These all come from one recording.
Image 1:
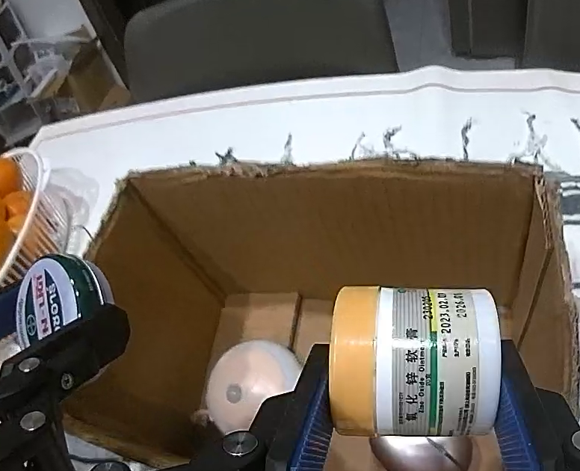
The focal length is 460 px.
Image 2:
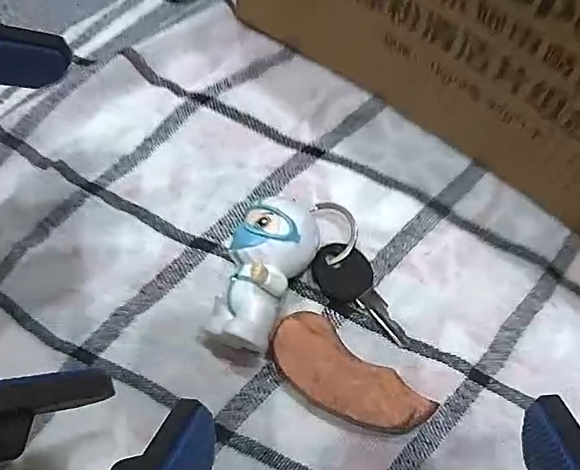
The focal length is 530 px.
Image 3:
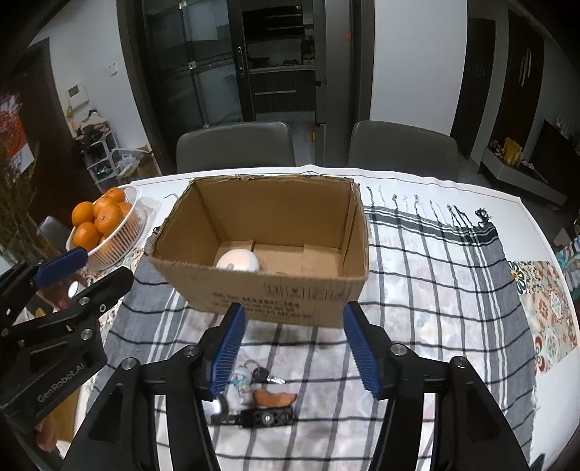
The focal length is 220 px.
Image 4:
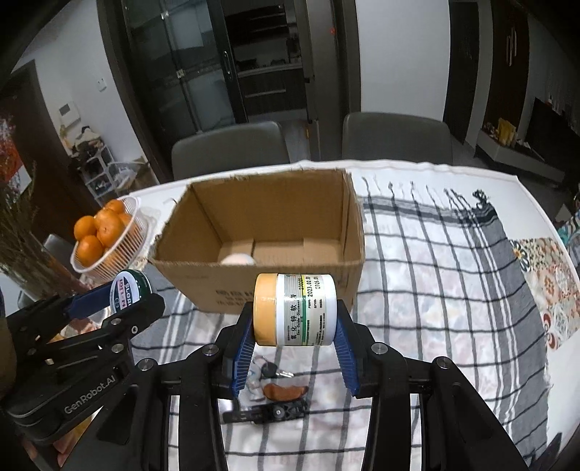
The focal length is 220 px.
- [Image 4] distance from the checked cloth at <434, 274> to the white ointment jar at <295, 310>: 32.5 centimeters
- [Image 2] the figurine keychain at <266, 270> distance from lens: 15.5 centimeters
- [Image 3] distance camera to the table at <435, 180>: 51.5 centimeters
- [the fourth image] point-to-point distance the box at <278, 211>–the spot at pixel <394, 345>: 26.0 centimeters
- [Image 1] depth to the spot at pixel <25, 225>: 41.3 centimeters
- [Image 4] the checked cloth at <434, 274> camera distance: 32.1 centimeters
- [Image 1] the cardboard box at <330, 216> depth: 24.3 centimeters
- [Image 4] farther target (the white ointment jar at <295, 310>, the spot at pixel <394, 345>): the spot at pixel <394, 345>
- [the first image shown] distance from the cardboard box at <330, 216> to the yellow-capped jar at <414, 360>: 15.3 centimeters
